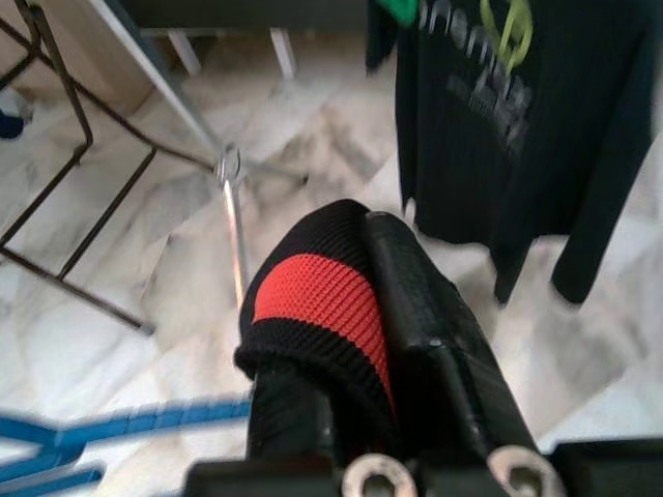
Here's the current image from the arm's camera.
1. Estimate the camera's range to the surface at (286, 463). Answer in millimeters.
I'd say 59 mm.
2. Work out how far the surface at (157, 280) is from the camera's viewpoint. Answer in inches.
It's 42.1 in away.
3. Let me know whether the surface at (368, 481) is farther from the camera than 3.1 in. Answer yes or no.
no
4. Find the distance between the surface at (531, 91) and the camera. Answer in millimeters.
Its depth is about 385 mm.
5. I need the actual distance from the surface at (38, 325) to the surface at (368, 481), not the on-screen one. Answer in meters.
It's about 1.279 m.
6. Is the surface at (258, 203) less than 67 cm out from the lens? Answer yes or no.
no
